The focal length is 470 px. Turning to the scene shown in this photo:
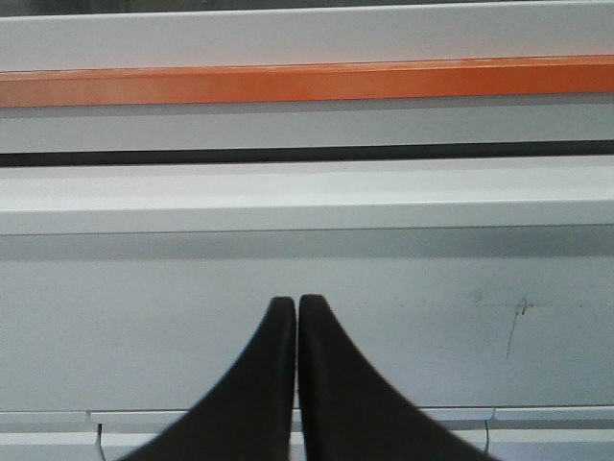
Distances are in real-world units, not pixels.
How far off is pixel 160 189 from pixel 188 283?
0.072 meters

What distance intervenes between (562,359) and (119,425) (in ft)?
1.264

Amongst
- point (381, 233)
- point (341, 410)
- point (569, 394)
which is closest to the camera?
point (341, 410)

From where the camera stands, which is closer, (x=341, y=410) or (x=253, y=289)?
(x=341, y=410)

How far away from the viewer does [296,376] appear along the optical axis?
0.337 feet

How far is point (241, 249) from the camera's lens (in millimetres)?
334

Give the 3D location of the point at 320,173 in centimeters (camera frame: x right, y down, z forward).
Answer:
(1.8, -2.7, 35.0)

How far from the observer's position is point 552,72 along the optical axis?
1.046 feet

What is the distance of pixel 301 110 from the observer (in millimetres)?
354

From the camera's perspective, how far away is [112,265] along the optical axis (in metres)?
0.348

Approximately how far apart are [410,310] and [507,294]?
7.1cm

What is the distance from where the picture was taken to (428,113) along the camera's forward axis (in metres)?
0.351

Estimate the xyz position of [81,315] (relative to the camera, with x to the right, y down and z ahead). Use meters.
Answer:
(-0.169, 0.083, 0.375)

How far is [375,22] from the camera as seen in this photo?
12.95 inches

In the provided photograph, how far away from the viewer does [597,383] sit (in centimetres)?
39.2

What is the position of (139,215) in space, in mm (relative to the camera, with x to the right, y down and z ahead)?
(-105, 4, 319)

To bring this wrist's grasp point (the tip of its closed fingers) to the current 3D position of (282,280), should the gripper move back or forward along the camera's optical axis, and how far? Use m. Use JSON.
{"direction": "forward", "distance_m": 0.227}

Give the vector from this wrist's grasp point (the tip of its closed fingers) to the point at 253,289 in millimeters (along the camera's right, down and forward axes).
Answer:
(-32, 29, 231)

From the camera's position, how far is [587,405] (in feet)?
1.331

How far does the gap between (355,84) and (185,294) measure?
196 millimetres

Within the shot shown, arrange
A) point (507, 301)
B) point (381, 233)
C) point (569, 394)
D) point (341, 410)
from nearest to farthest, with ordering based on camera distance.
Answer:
1. point (341, 410)
2. point (381, 233)
3. point (507, 301)
4. point (569, 394)

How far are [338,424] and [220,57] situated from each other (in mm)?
318

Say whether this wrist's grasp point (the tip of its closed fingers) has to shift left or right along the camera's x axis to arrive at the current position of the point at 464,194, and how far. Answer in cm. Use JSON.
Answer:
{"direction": "right", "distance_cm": 11.3}

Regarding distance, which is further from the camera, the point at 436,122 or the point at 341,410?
the point at 436,122

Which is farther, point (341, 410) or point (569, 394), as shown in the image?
point (569, 394)

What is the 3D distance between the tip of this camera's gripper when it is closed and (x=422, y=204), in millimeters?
214

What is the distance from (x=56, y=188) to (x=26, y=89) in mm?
72
